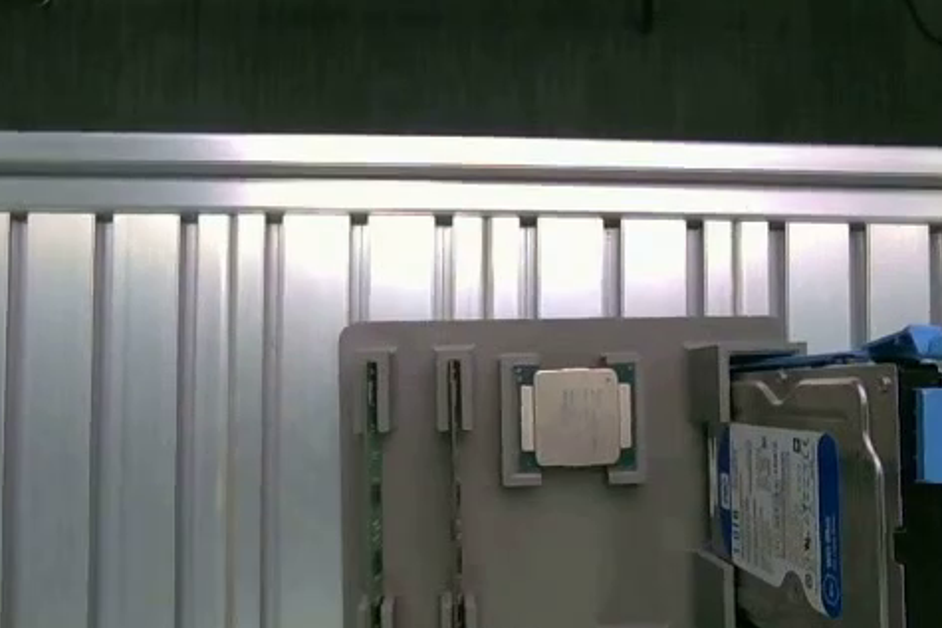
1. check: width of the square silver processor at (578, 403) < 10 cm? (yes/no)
Yes.
